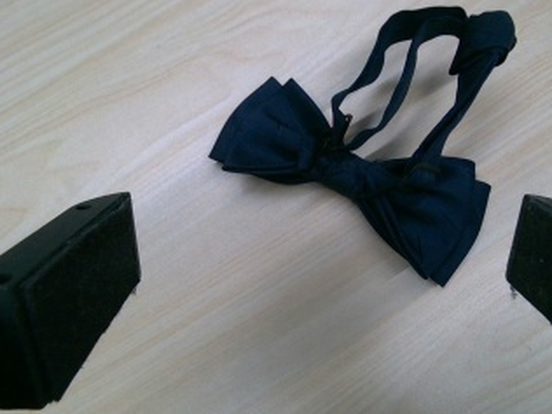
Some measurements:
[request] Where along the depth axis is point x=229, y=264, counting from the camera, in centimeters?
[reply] approx. 17.0 cm
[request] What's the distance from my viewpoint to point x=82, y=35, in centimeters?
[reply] approx. 20.1 cm
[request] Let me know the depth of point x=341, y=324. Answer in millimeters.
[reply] approx. 159 mm
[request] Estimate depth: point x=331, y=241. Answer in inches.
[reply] approx. 6.5 in
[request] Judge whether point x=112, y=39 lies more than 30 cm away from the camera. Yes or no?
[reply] no
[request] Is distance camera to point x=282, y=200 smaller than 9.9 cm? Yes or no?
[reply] no
